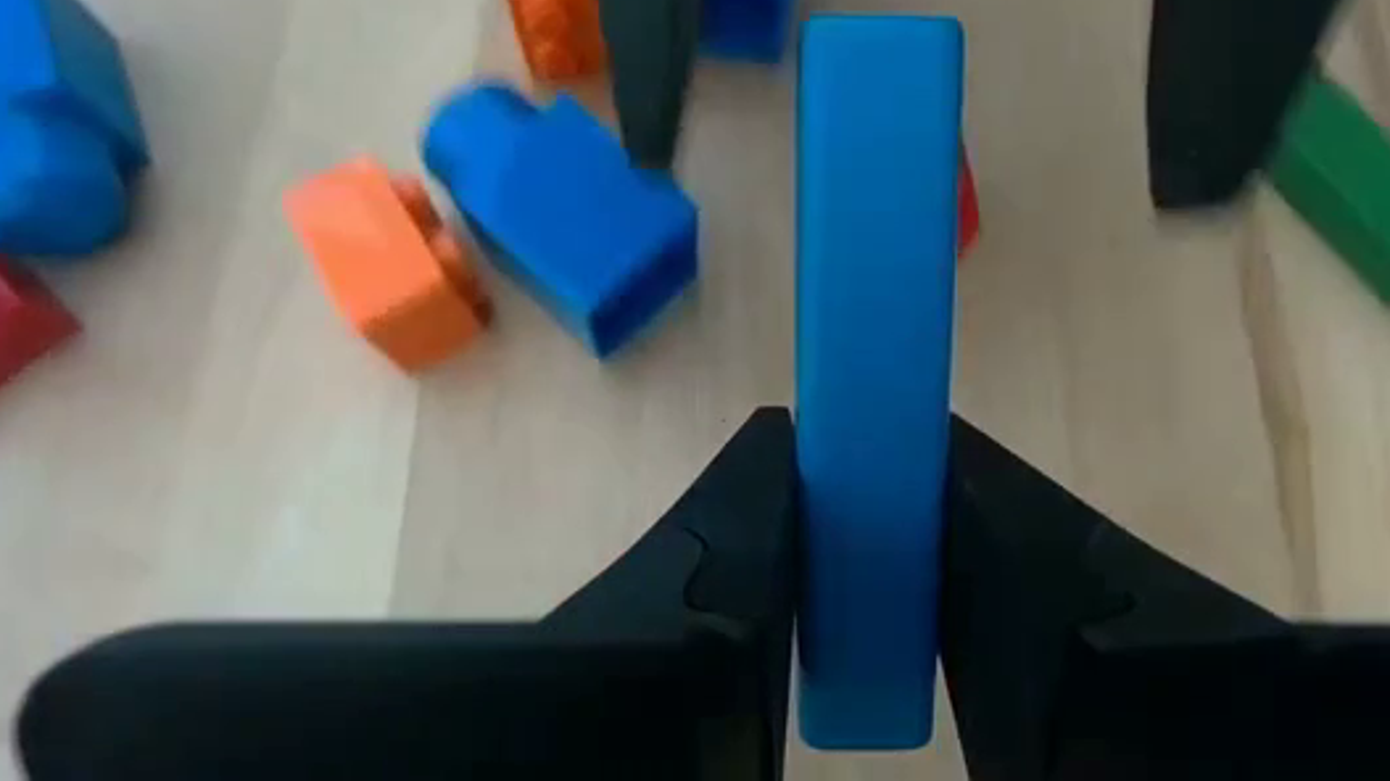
If you measured the orange block at pixel column 402, row 281 with a tape, what would you get along its longest side? Roughly is fine. Spell it out.

four centimetres

Using depth, how far is the blue brick at pixel column 882, row 59 from the orange block at pixel column 402, row 281? Roughly is fine. Spell it out.

eleven centimetres

What's the distance from my viewpoint to the blue brick at pixel column 882, row 59? Roughly is fine. Spell it out.

eight centimetres

